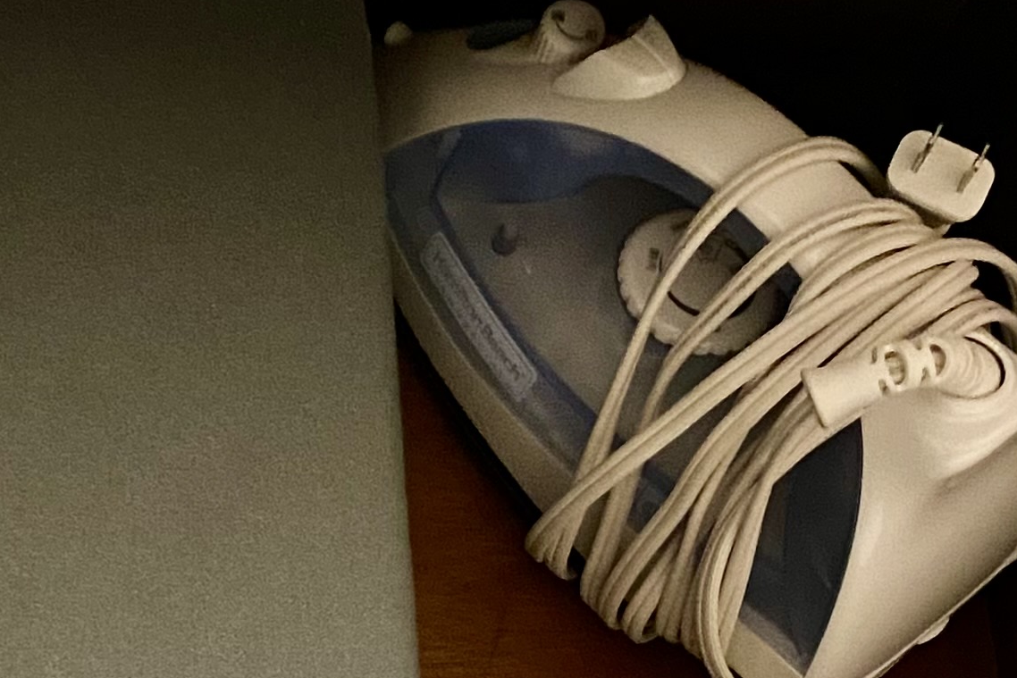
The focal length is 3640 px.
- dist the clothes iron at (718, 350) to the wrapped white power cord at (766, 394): 2 in
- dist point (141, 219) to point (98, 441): 3 in
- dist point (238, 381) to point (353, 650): 3 in
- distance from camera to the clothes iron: 46 in
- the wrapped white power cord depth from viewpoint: 44 in
